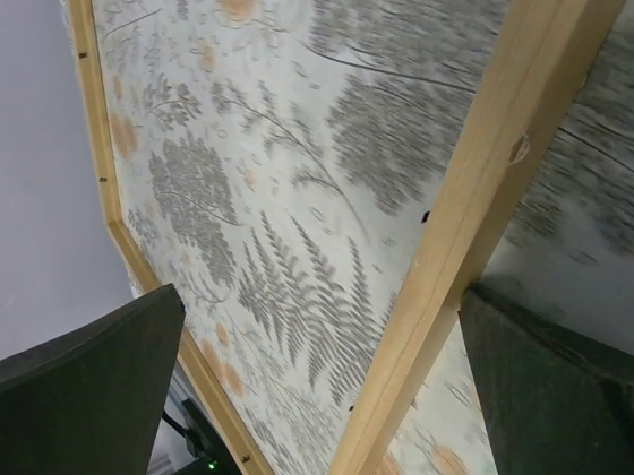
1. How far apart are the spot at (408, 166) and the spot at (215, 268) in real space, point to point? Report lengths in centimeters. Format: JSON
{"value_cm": 21.1}
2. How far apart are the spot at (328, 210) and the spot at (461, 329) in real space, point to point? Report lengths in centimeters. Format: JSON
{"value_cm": 7.6}
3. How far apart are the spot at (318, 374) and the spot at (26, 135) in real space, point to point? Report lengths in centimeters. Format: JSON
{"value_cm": 47.8}
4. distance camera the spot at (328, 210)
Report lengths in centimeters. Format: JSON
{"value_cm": 20.2}
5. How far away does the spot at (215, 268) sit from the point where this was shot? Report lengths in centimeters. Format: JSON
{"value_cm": 33.8}
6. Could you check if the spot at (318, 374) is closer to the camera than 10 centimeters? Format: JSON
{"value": false}
